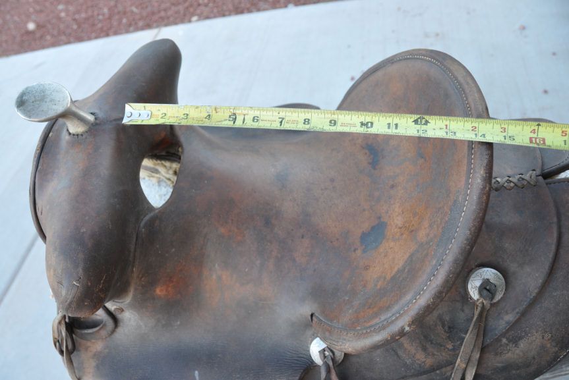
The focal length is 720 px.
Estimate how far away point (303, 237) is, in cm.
77.6
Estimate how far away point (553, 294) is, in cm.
73.2
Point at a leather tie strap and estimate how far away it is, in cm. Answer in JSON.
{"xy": [64, 342], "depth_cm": 78.2}
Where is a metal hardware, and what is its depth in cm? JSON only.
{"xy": [52, 107], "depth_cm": 70.6}
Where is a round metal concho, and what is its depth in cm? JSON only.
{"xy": [482, 276], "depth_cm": 72.0}
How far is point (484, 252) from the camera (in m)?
0.74
